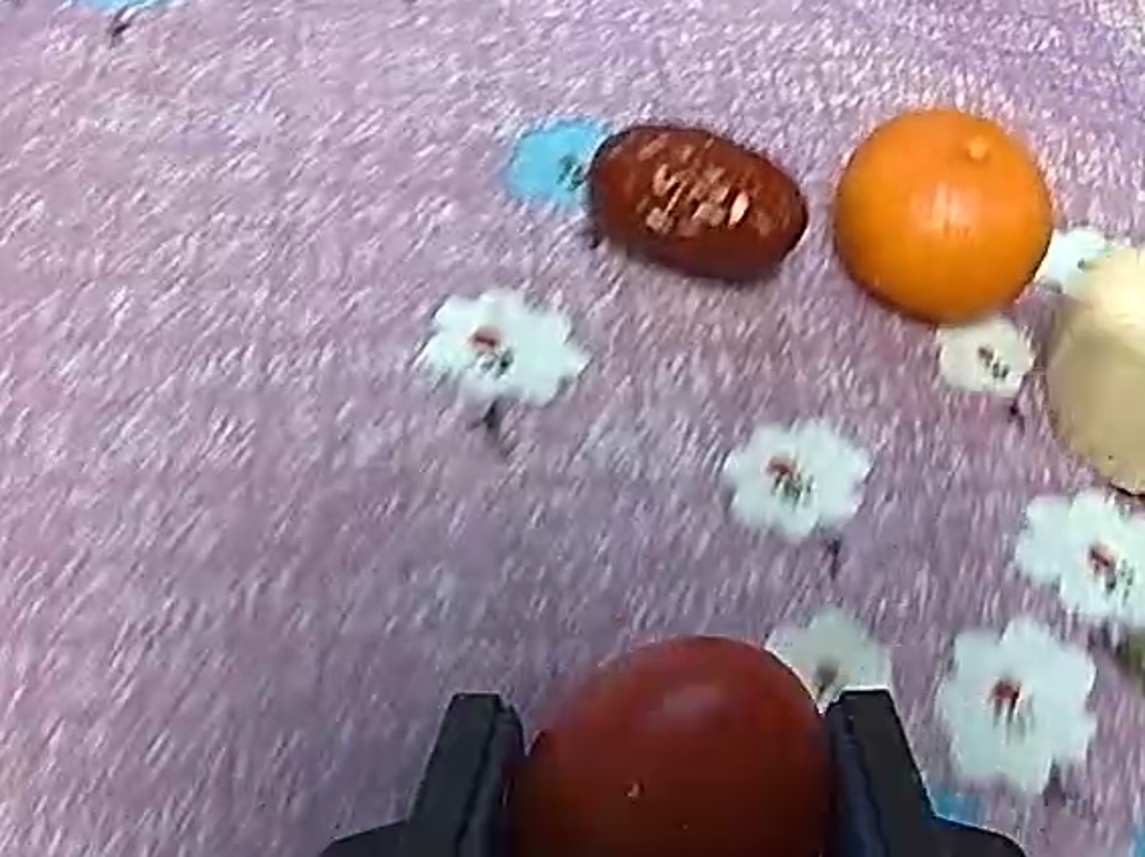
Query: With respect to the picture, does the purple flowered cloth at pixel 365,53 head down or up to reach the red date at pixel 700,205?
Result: down
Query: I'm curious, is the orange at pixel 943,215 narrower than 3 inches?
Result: yes
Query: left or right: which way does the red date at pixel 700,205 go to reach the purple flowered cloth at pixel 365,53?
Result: left
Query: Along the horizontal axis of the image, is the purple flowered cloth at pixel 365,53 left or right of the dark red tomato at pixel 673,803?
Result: left
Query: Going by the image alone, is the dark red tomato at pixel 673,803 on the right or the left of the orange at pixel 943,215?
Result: left
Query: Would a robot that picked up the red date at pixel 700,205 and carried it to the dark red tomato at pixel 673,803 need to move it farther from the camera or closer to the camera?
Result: closer
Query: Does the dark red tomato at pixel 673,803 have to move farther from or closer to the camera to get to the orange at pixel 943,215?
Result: farther
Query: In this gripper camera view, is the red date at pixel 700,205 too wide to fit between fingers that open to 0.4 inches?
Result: yes
